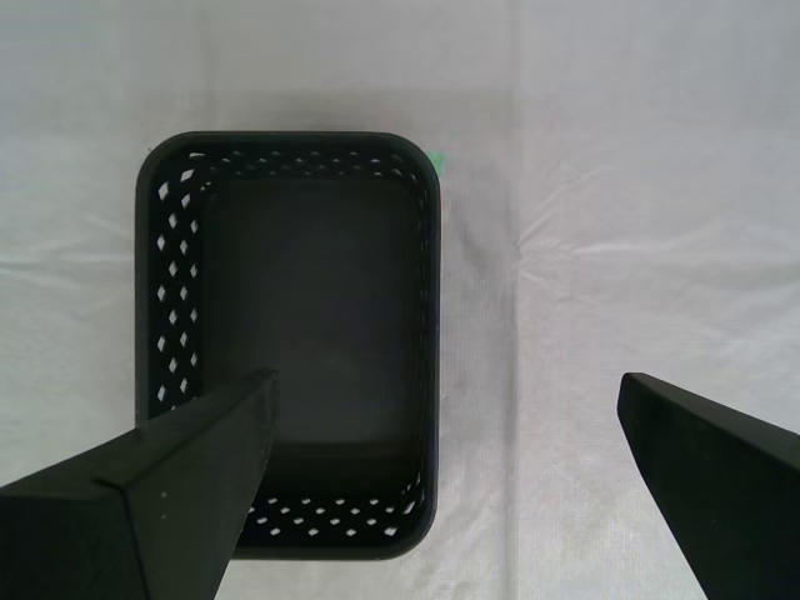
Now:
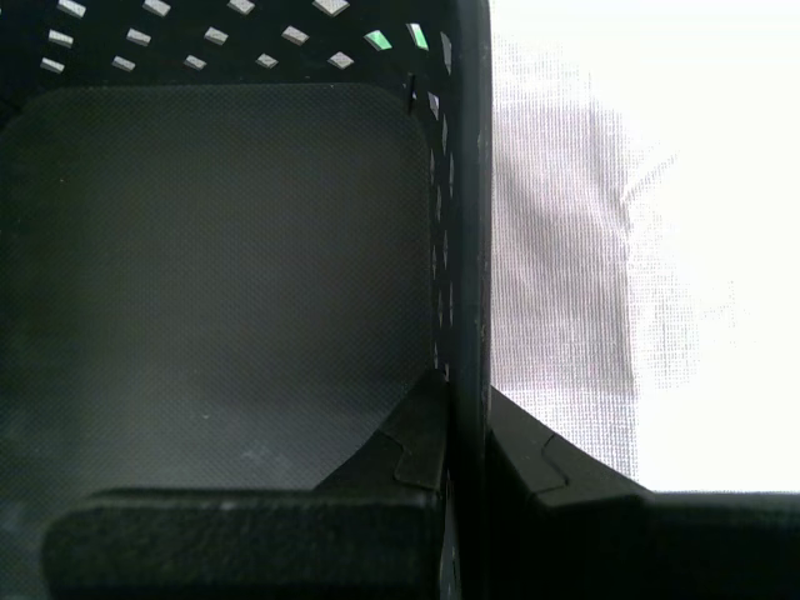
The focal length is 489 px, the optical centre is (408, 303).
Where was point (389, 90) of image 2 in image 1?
[406, 184]
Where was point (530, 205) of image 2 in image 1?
[473, 244]
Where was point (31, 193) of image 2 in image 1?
[226, 227]
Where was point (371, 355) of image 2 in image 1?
[392, 314]
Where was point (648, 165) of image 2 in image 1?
[534, 226]
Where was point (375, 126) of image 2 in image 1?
[398, 202]
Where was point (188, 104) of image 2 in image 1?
[305, 186]
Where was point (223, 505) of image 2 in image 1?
on the gripper
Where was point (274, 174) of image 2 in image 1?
[347, 223]
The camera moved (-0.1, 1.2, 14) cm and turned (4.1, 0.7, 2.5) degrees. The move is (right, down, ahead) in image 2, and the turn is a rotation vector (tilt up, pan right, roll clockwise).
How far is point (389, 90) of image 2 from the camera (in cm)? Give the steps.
Same point in image 1: (406, 184)
Lens distortion: small
Without the rotation = (406, 184) rotated by (-4.1, -0.7, -2.5) degrees = (396, 221)
Disparity in y = 221 - 90 = 131 px
Pixels from centre = 221 - 303 = -82 px
Depth = (focal length · move down - pixels from centre · move ahead) / disparity = (489 · 1.2 - (-82) · 14) / 131 = (586.8 - (-1148)) / 131 = 1734.8 / 131 = 13.2 cm
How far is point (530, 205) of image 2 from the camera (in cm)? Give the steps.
Same point in image 1: (473, 244)
Lens distortion: small
Without the rotation = (473, 244) rotated by (-4.1, -0.7, -2.5) degrees = (465, 277)
Disparity in y = 277 - 205 = 72 px
Pixels from centre = 277 - 303 = -26 px
Depth = (focal length · move down - pixels from centre · move ahead) / disparity = (489 · 1.2 - (-26) · 14) / 72 = (586.8 - (-364)) / 72 = 950.8 / 72 = 13.2 cm
